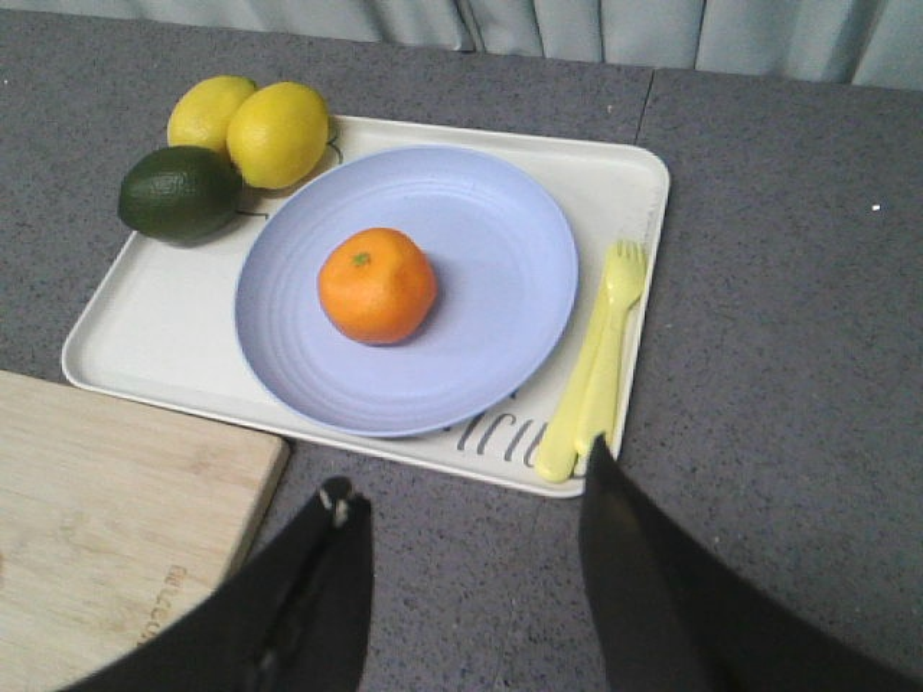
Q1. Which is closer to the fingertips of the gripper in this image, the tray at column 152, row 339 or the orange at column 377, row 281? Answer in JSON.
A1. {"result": "orange"}

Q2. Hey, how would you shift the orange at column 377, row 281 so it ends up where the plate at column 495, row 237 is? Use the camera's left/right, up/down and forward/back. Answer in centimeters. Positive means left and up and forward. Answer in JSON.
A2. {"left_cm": -7.5, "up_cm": 3.8, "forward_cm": 8.5}

